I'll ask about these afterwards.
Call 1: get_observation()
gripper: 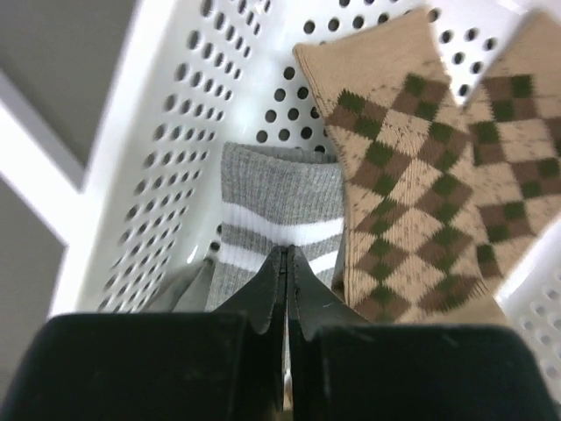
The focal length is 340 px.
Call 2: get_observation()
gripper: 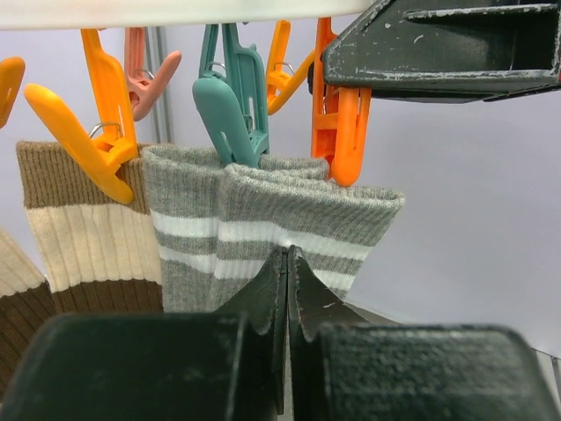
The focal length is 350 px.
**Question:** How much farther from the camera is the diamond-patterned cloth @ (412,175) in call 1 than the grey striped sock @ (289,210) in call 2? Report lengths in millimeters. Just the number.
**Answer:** 45

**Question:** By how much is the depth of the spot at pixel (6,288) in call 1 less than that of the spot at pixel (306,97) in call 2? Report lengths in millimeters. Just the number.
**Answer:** 316

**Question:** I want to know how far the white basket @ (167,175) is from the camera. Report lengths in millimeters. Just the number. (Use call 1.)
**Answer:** 148

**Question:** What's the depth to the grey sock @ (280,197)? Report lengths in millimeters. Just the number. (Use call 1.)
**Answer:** 134

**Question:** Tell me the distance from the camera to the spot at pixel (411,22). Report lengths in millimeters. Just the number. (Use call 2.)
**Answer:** 123

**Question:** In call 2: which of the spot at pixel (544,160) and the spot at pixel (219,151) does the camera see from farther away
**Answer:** spot at pixel (544,160)

